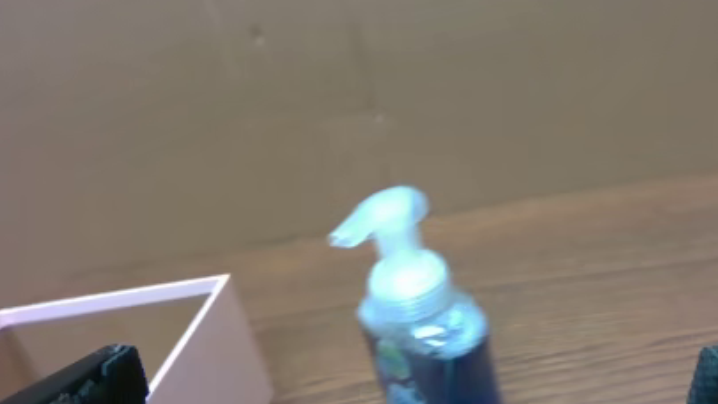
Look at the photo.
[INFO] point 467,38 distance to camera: 56.1 cm.
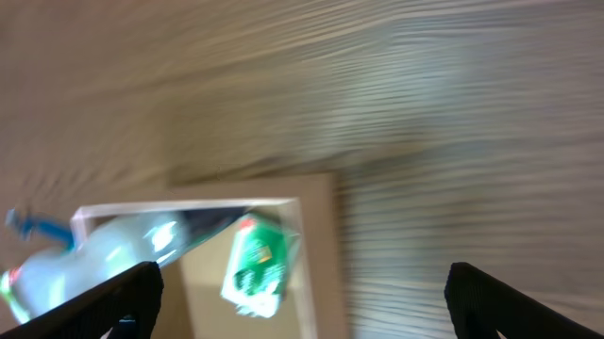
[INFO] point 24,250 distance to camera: 43.3 cm.
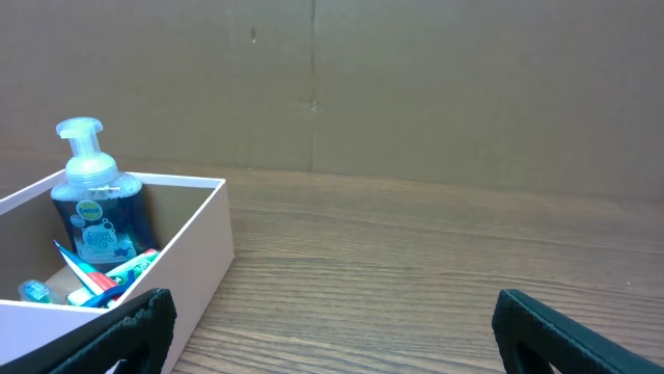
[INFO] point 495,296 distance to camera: 36.1 cm.
